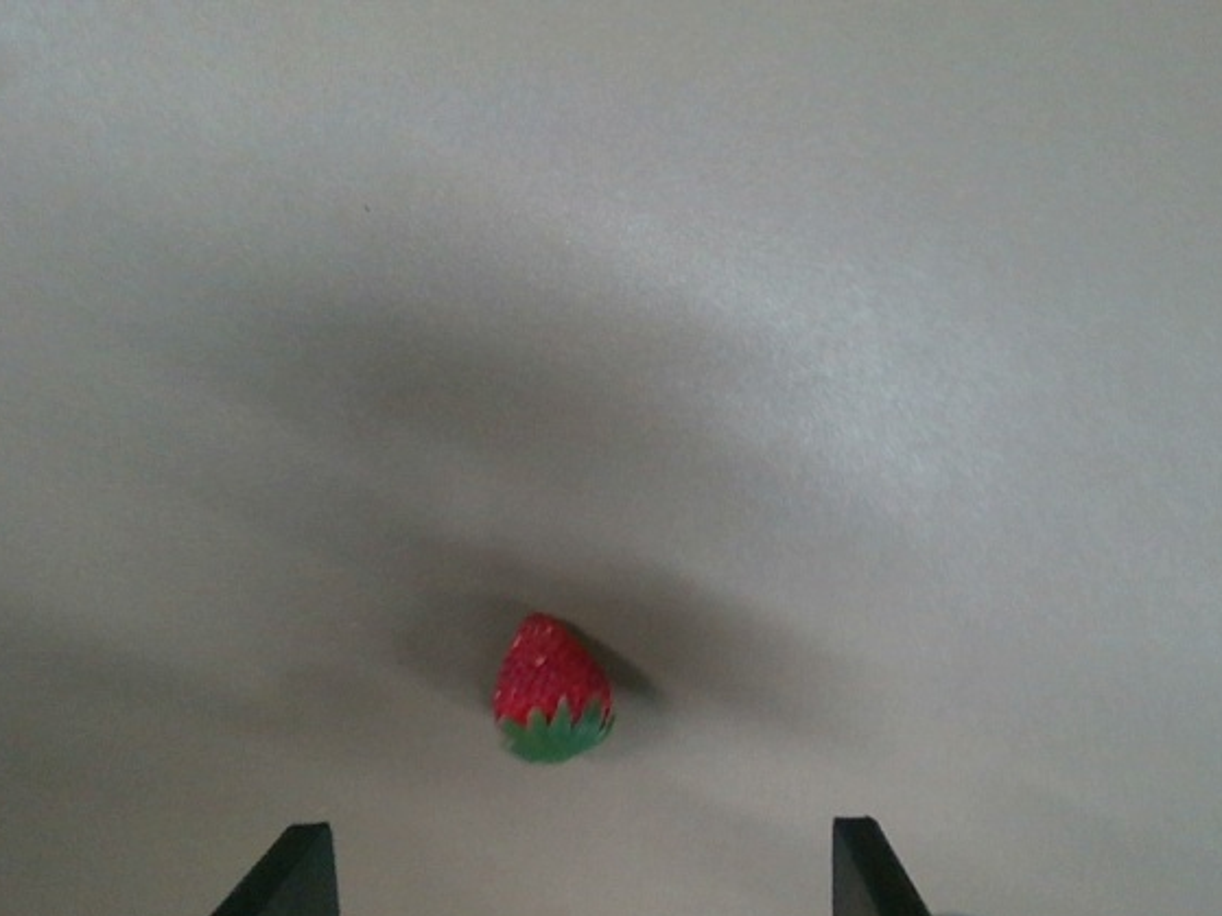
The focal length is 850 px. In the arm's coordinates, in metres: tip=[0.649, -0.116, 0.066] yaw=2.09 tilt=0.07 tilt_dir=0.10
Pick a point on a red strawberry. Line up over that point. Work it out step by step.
Red strawberry: pixel (551, 689)
Where the gripper would land: (600, 741)
Gap right in the image ≈ -0.012 m
Gap up in the image ≈ 0.014 m
Image right, in the arm's axes = (cos(yaw), sin(yaw)) = (cos(2.09), sin(2.09)) = (-0.496, 0.868)
Image up, in the arm's axes = (-sin(yaw), cos(yaw)) = (-0.868, -0.496)
Move = gap right · image right + gap up · image up = -0.012 · (-0.496, 0.868) + 0.014 · (-0.868, -0.496) = (-0.006, -0.017) m
New position = tip + move = (0.649, -0.116) + (-0.006, -0.017) = (0.643, -0.133) m
Distance to move = √((-0.006)² + (-0.017)²) = 0.018 m
Already lined up (within 0.02 m)? 0.018 < 0.02, so yes
